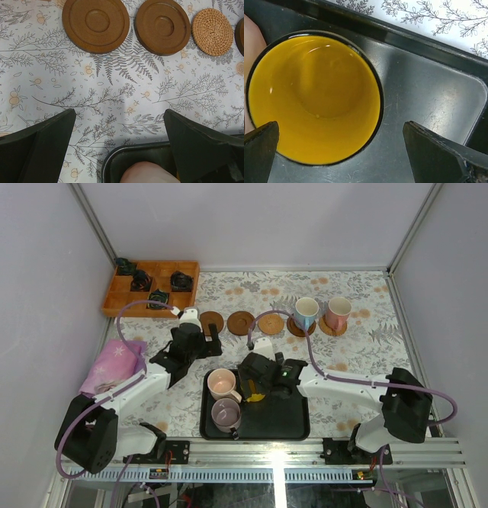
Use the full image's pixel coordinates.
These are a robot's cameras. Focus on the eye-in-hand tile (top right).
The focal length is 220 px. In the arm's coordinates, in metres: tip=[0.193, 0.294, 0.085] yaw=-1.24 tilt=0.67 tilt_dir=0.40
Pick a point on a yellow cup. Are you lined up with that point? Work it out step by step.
Yellow cup: pixel (314, 97)
Spot straight below the gripper: (345, 105)
Error right in the image ≈ -0.029 m
Error up in the image ≈ 0.007 m
Image right, in the arm's axes = (cos(yaw), sin(yaw)) = (cos(-1.24), sin(-1.24)) = (0.325, -0.946)
Image up, in the arm's axes = (-sin(yaw), cos(yaw)) = (0.946, 0.325)
Move = error right × image right + error up × image up = -0.029 × (0.325, -0.946) + 0.007 × (0.946, 0.325) = (-0.003, 0.030) m
Goal = tip + move = (0.193, 0.294) + (-0.003, 0.030) = (0.190, 0.324) m
Distance to move = √((-0.003)² + 0.030²) = 0.030 m
Lined up (within 0.02 m)? 0.030 ≥ 0.02, so no
